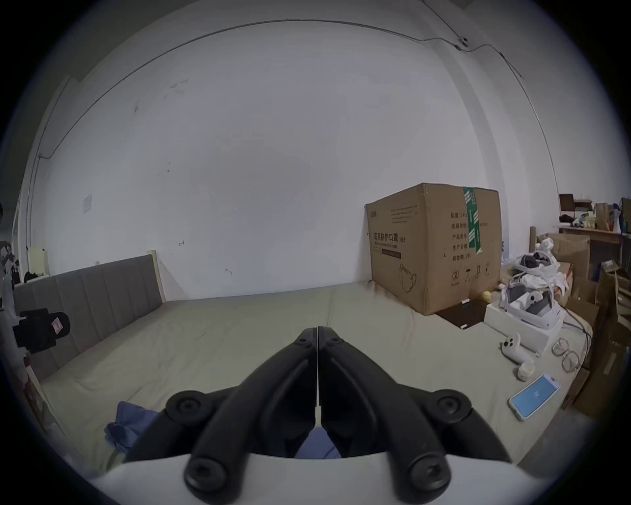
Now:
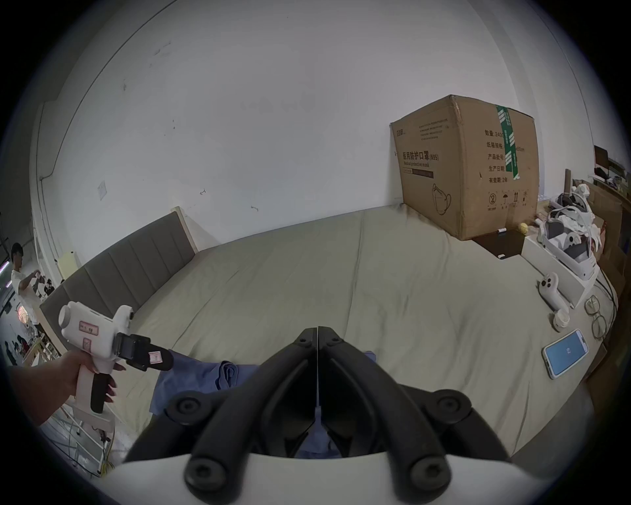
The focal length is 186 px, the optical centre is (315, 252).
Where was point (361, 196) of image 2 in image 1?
[332, 271]
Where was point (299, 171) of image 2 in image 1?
[276, 242]
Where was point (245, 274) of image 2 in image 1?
[214, 337]
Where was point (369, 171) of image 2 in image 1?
[341, 249]
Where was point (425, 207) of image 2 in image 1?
[392, 285]
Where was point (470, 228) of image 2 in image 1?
[434, 303]
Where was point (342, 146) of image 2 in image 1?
[319, 223]
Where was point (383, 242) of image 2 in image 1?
[350, 319]
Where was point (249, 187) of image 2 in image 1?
[226, 249]
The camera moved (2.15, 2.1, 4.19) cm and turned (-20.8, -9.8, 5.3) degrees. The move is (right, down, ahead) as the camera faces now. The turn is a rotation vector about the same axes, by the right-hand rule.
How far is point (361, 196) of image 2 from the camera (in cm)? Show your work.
Same point in image 1: (332, 271)
Lens distortion: small
With the camera's turn undone = (332, 271) rotated by (20.8, 9.8, -5.3) degrees = (365, 198)
Disparity in x = 365 − 361 = 4 px, too small to triangulate
Depth by eye ≈ 107.6 cm
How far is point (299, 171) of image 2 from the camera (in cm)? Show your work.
Same point in image 1: (276, 242)
Lens distortion: small
With the camera's turn undone = (276, 242) rotated by (20.8, 9.8, -5.3) degrees = (303, 173)
Disparity in x = 303 − 299 = 4 px, too small to triangulate
Depth by eye ≈ 102.5 cm
